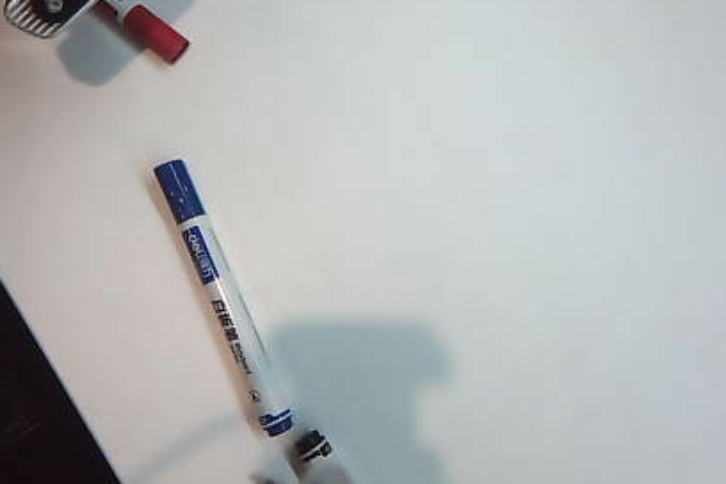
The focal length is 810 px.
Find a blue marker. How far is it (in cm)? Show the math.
Position in the image: (271, 410)
Edge pixels: (165, 165), (281, 432)
Apparent size = sqrt((281 - 165)^2 + (432 - 165)^2) = 291 px
Real size: about 14.2 cm
Distance = focal length * real size / apparent size = 810 * 14.2 / 291 = 39.5 cm
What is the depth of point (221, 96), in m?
0.43
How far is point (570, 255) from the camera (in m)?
0.45
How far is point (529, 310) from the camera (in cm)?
43.5
